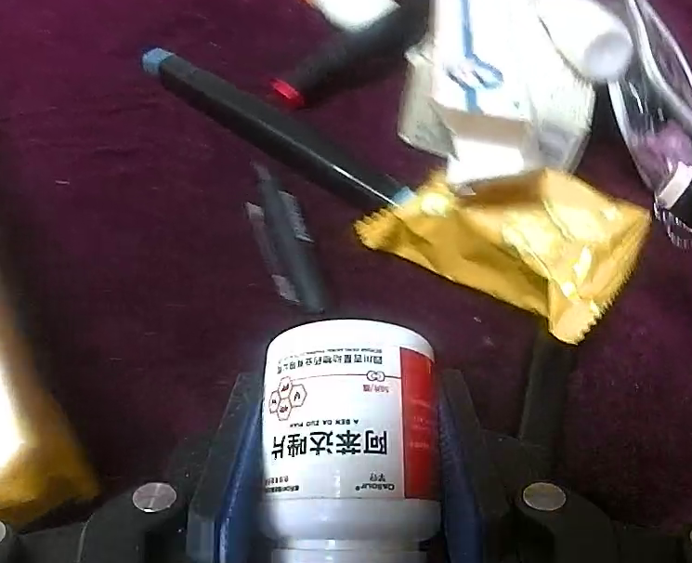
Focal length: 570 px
For point column 258, row 454 versus point column 573, row 365, closer to the camera is point column 258, row 454.
The depth at point column 634, row 64 is 21 cm.
A straight line from point column 573, row 365 to point column 258, row 454 would be 13 cm long.
The z-distance from the camera to point column 236, row 46 is 27 cm.
Measured point to point, point column 225, row 129 and point column 61, row 4 are 18 cm apart.
The depth of point column 547, row 422 is 17 cm.
